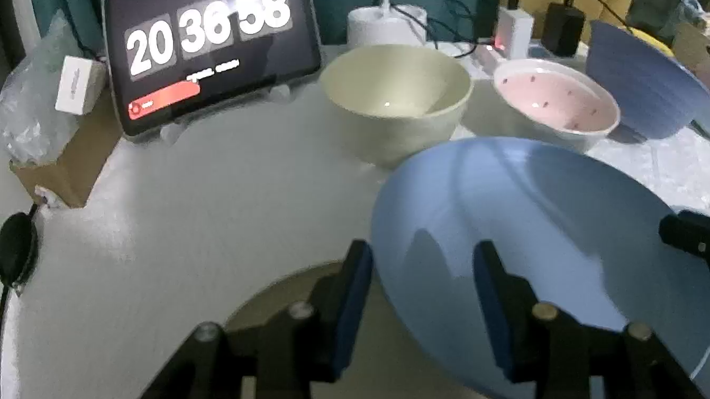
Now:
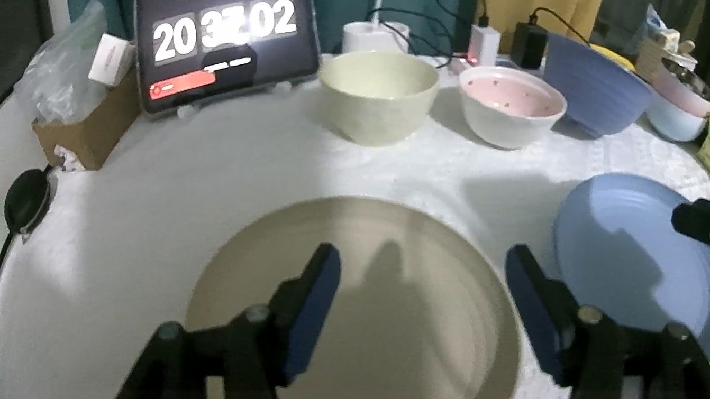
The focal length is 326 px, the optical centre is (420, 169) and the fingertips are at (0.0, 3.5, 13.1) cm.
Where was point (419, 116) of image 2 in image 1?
[448, 130]
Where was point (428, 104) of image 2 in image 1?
[461, 117]
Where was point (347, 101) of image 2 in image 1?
[361, 121]
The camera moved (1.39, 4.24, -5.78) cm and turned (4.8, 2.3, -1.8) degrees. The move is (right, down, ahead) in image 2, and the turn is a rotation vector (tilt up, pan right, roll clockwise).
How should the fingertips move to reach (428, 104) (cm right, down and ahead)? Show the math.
In image 1: (461, 117)
Lens distortion: small
Without the rotation = (461, 117) rotated by (-4.8, -2.3, 1.8) degrees = (449, 146)
Disparity in y = 146 - 104 = 42 px
Pixels from centre = 146 - 169 = -23 px
Depth = (focal length · move down - pixels from centre · move ahead) / disparity = (326 · 4.24 - (-23) · (-5.78)) / 42 = (1382.24 - 132.94) / 42 = 1249.3 / 42 = 29.7 cm
Right of the camera = (x - centre x) · depth / focal length = (428 - 420) · 29.7 / 326 = 0.7 cm
Down from the camera = (y - centre y) · depth / focal length = (104 - 169) · 29.7 / 326 = -5.9 cm
Offset = (right, down, depth) - fingertips = (0.7, -5.9, 29.7) - (0.0, 3.5, 13.1) = (0.7, -9.4, 16.6) cm
If I closed now, would that point be between the fingertips? no
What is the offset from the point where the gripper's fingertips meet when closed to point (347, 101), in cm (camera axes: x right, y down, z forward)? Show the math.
In image 1: (361, 121)
Lens distortion: small
Without the rotation = (361, 121) rotated by (-4.8, -2.3, 1.8) degrees = (349, 146)
Disparity in y = 146 - 101 = 45 px
Pixels from centre = 146 - 169 = -23 px
Depth = (focal length · move down - pixels from centre · move ahead) / disparity = (326 · 4.24 - (-23) · (-5.78)) / 45 = (1382.24 - 132.94) / 45 = 1249.3 / 45 = 27.8 cm
Right of the camera ≈ -6.4 cm
Down from the camera ≈ -6.0 cm
Offset = (right, down, depth) - fingertips = (-6.4, -6.0, 27.8) - (0.0, 3.5, 13.1) = (-6.4, -9.5, 14.7) cm
If I closed now, would that point be between the fingertips? no
